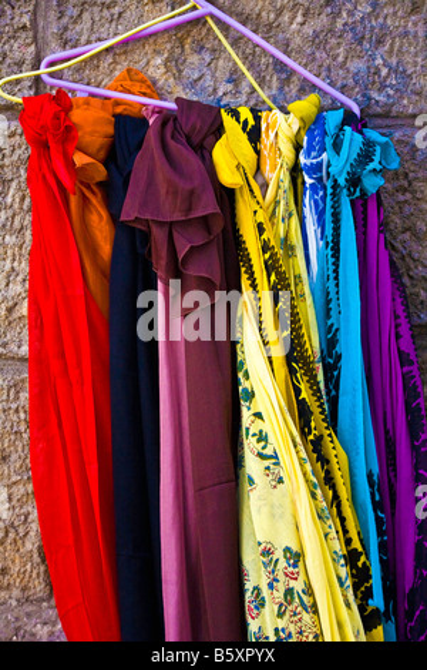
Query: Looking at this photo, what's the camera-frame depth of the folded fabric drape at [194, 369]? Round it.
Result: about 110 cm
